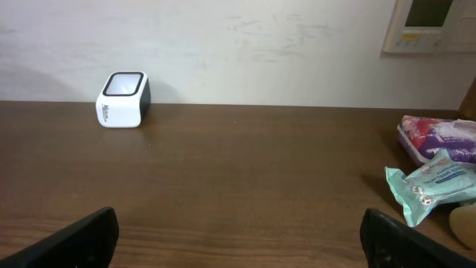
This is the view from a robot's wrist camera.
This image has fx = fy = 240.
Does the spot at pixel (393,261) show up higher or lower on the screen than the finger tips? lower
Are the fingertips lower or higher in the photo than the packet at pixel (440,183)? lower
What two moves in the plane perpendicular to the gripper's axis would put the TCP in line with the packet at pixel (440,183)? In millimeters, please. right by 260 mm, down by 113 mm
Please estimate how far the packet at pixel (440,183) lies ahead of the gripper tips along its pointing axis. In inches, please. around 7.1 in
